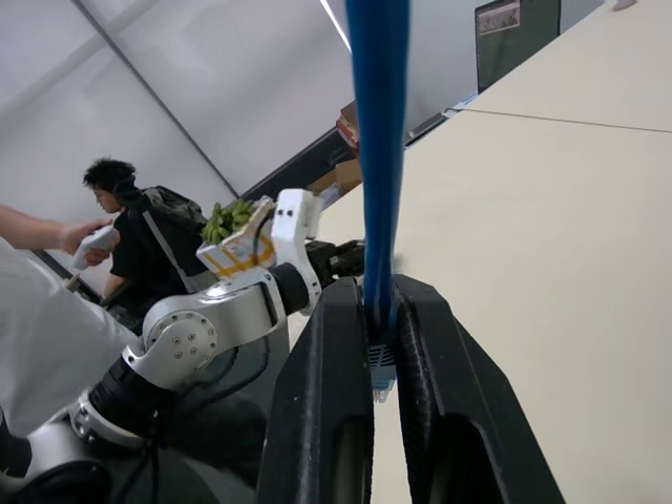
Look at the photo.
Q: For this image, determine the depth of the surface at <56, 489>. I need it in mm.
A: 268 mm
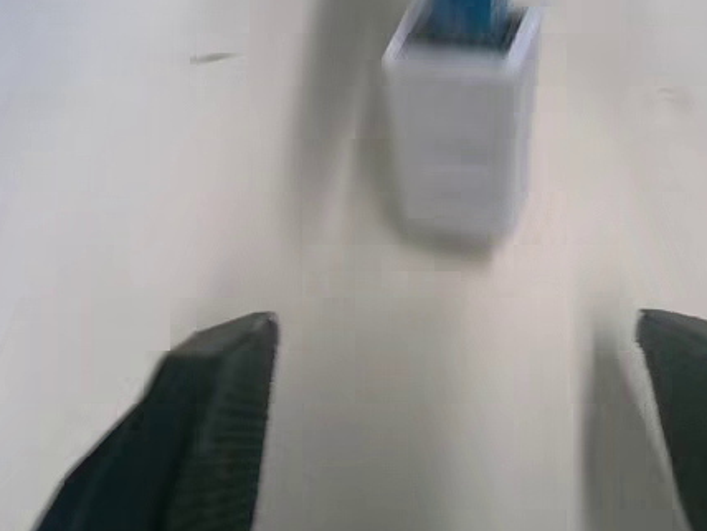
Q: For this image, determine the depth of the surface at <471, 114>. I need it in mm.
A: 99 mm
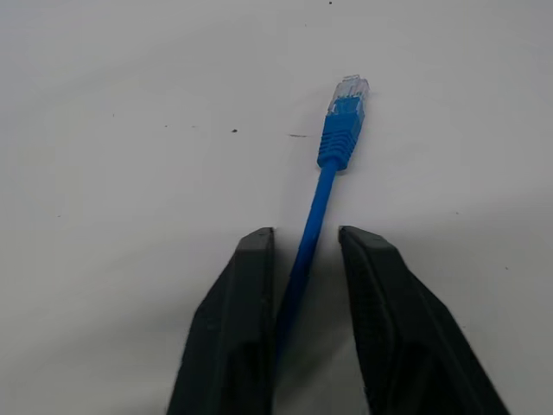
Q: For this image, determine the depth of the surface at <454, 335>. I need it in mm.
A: 62 mm
